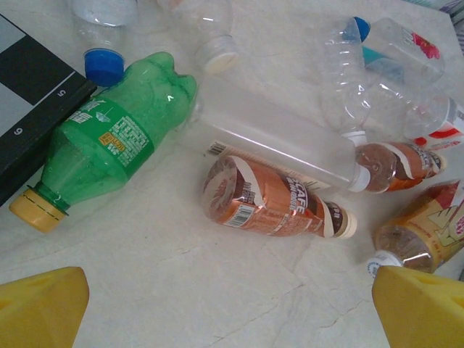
In the camera's image, would moving the green bottle at <104, 143> straight to the left head it toward the white-labelled bottle at <235, 122>? Answer: no
Dragging a cursor across the photo from the right edge to the left edge, which would it pass first, the white-labelled bottle at <235, 122> or the green bottle at <104, 143>? Answer: the white-labelled bottle
